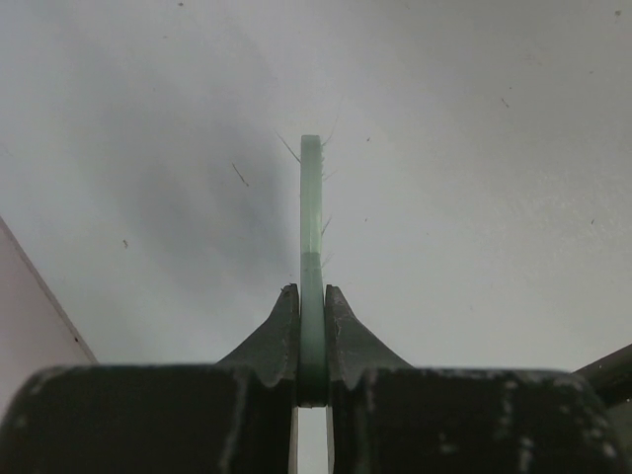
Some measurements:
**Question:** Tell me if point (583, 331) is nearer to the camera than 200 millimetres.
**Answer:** nope

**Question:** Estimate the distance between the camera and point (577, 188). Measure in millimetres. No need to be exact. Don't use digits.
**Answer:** three hundred twenty-four millimetres

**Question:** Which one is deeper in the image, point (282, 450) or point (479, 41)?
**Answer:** point (479, 41)

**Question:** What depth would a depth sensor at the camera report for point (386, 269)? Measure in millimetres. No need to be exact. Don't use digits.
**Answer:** three hundred fifty-six millimetres

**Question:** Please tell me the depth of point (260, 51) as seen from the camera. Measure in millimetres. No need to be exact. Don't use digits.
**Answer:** three hundred forty-four millimetres

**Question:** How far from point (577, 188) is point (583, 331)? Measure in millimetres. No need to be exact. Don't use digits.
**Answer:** one hundred twenty-eight millimetres

